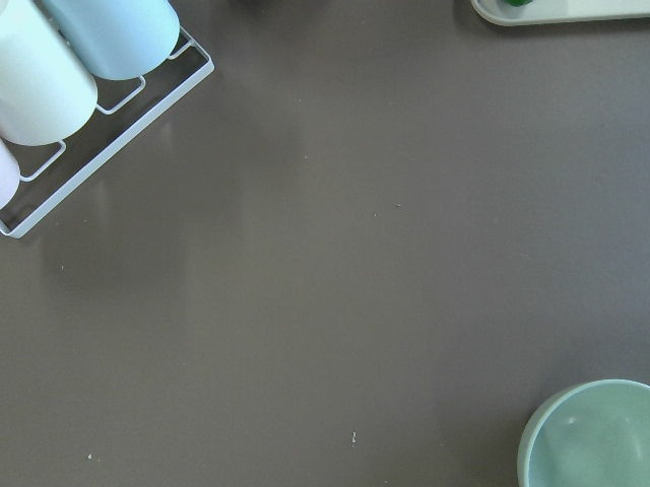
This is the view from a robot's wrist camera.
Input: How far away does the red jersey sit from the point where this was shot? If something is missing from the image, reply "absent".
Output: absent
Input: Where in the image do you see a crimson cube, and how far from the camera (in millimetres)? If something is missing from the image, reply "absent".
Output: absent
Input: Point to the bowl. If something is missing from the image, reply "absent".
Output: x=600, y=437
